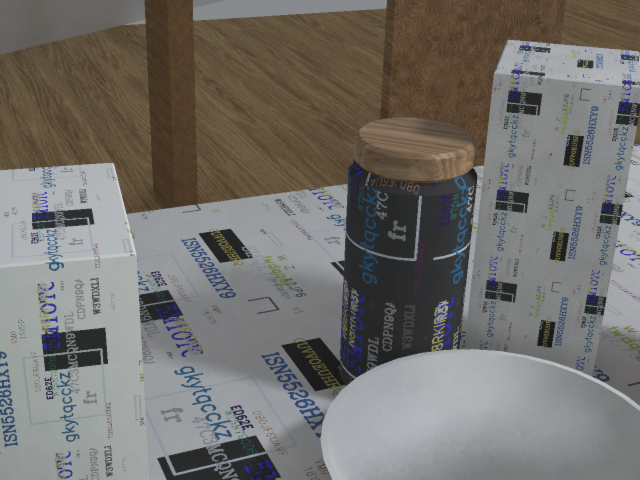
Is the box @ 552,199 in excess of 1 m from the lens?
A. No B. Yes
A

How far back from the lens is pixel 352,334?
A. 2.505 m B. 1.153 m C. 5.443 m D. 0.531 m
D

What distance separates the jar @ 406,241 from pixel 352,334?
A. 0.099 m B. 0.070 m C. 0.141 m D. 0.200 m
B

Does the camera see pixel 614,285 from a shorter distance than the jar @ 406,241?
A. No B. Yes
A

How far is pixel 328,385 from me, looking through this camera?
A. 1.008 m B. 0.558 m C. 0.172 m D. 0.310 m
B

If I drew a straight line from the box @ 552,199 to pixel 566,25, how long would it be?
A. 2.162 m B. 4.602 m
B

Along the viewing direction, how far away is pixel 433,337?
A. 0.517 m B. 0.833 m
A

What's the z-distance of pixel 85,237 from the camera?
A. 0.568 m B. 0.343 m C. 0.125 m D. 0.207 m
B

